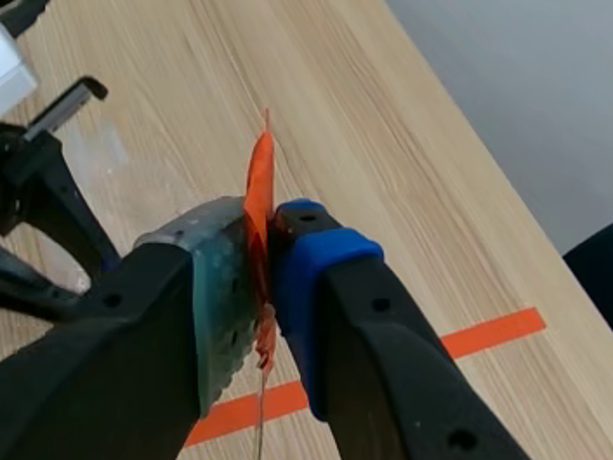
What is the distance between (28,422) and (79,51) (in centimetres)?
57.0

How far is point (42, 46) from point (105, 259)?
330 mm

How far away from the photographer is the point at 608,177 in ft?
3.730

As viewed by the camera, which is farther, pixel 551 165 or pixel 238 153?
pixel 551 165

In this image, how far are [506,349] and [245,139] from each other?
0.899ft

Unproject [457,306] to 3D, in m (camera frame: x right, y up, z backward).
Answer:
(0.121, -0.061, -0.542)

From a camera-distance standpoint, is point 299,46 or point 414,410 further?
point 299,46

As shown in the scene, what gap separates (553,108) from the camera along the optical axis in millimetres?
1054

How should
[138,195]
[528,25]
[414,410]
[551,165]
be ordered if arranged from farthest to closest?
[551,165] > [528,25] > [138,195] > [414,410]

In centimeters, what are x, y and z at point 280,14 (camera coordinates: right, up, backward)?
(-2.7, 22.2, -69.6)

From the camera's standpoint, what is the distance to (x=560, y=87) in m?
1.024

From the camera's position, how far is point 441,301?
541 mm

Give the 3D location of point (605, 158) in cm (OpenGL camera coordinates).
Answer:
(49.8, 11.9, -110.9)

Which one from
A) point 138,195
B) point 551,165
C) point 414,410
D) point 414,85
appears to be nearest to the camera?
point 414,410

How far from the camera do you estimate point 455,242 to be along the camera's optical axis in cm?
58.3

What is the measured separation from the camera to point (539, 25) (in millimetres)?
953

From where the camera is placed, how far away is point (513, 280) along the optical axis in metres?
0.577

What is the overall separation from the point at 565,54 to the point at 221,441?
31.71 inches

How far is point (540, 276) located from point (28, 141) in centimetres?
44.5

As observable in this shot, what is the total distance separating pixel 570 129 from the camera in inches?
42.40

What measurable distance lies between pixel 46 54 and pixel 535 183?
0.871m

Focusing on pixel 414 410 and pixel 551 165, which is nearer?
pixel 414 410

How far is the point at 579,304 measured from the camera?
0.583m
